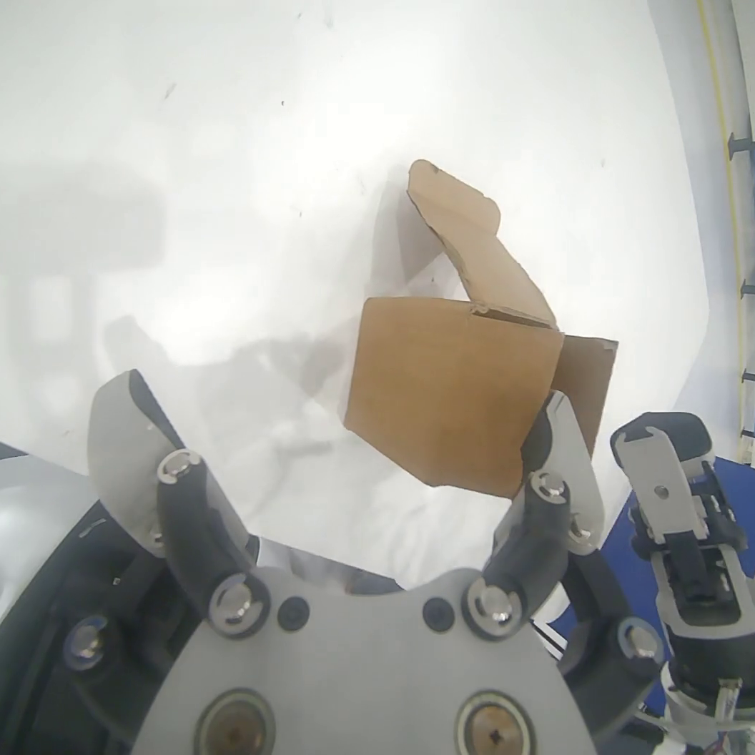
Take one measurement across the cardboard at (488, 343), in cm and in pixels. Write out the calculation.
True size ≈ 12.9 cm
Opposite edges: (366, 302), (607, 383)
Size in pixels = √((607 − 366)² + (383 − 302)²) = 254 px
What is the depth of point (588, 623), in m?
0.07
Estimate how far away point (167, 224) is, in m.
0.14
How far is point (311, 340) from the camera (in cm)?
19.4
